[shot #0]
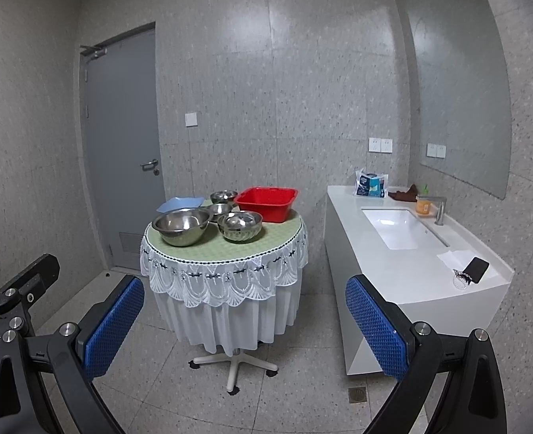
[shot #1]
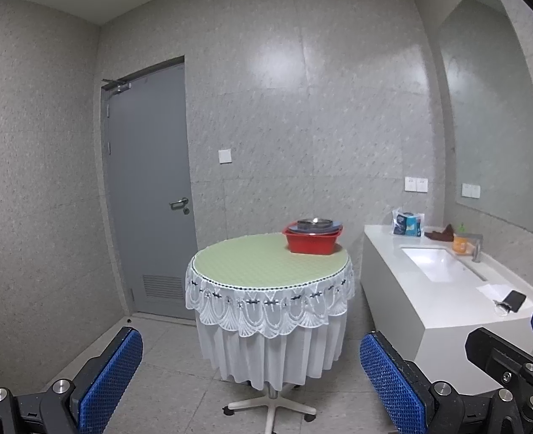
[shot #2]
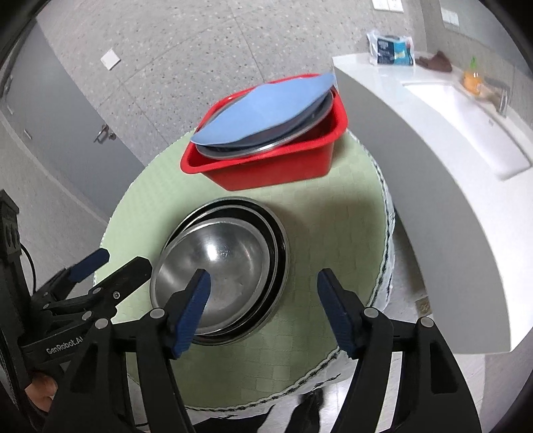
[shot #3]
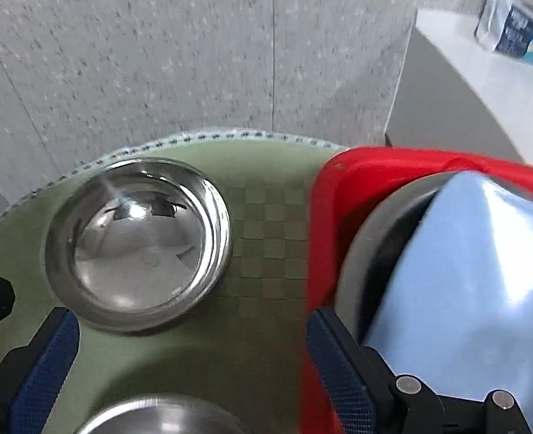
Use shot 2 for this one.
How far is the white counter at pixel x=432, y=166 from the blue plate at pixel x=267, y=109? 0.38 meters
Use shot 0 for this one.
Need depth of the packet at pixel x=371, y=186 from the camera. 1.39 meters
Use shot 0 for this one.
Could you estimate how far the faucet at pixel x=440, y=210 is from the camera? 0.99 meters
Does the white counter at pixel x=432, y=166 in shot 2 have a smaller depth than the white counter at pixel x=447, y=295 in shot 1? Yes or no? yes
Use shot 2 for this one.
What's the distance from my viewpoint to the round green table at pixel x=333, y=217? 0.23 meters
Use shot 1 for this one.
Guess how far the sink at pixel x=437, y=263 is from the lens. 1.17 meters
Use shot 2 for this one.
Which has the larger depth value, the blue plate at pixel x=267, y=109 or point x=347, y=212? the blue plate at pixel x=267, y=109
